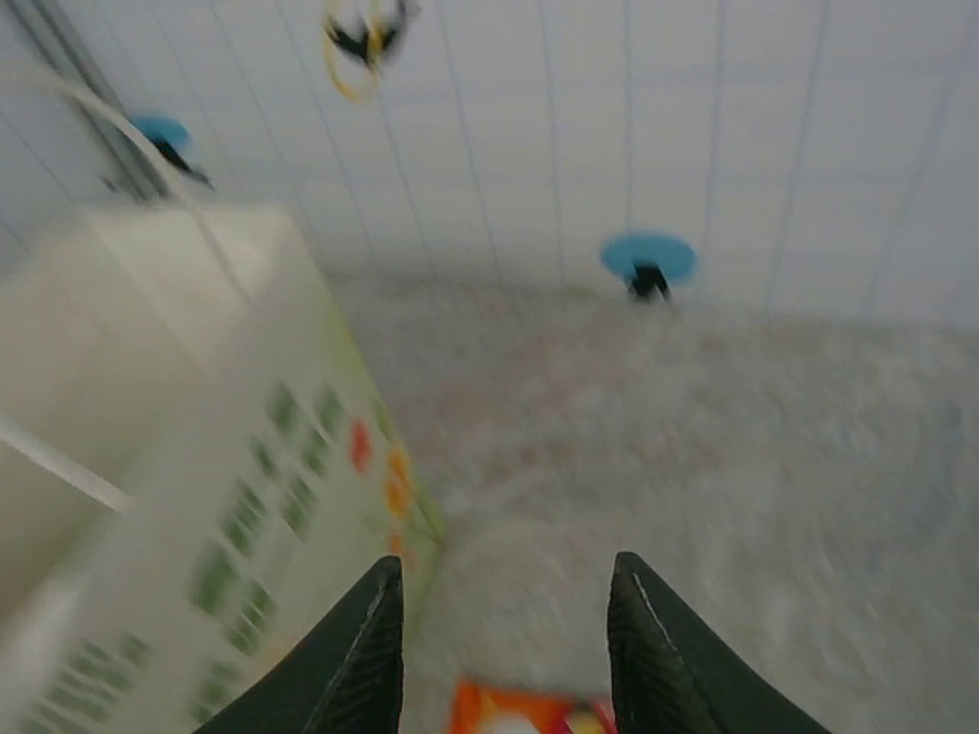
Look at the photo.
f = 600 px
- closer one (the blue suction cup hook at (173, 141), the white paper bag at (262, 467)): white paper bag
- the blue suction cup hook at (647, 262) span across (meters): 0.07
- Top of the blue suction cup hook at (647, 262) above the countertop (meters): 0.05
